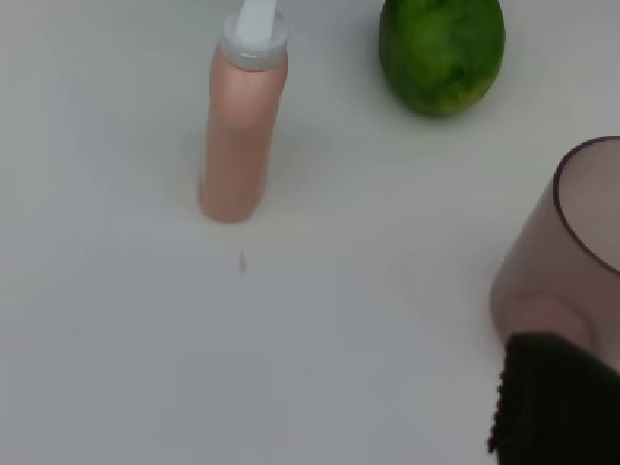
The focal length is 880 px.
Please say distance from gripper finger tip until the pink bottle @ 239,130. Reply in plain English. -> The gap is 247 millimeters.
